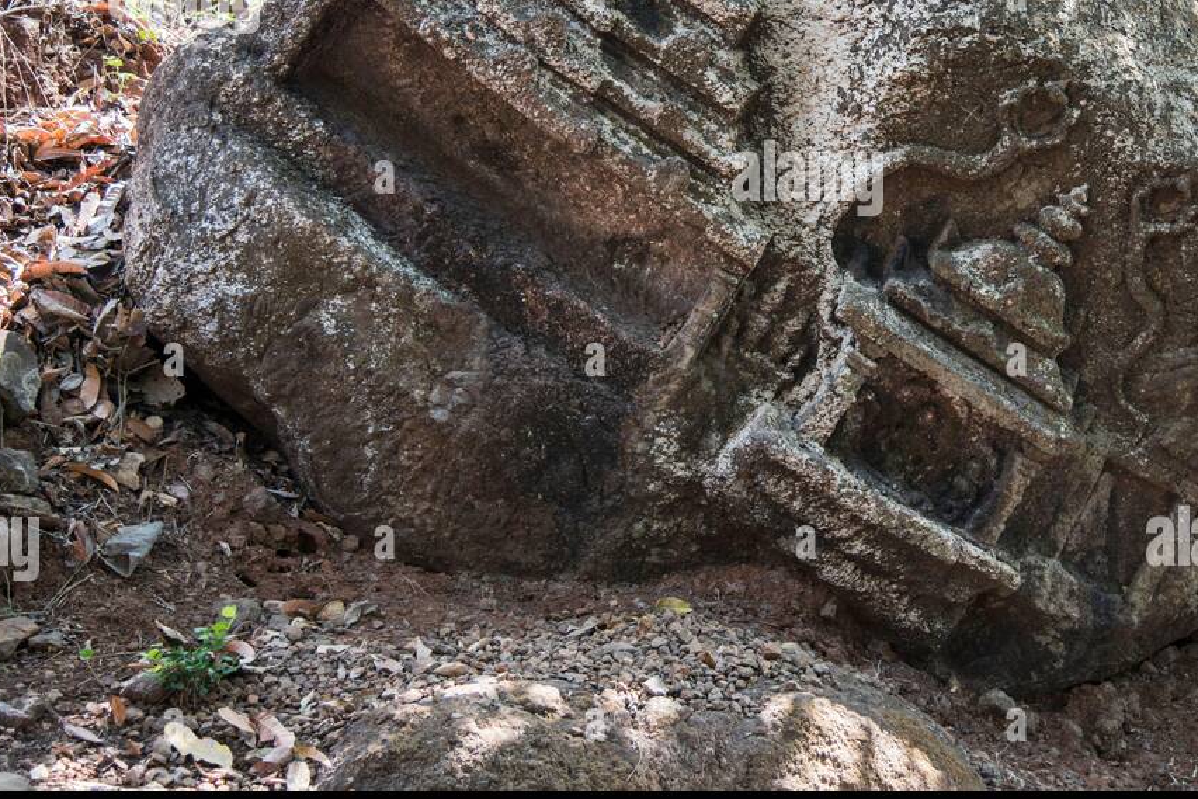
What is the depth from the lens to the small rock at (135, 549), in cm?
441.0
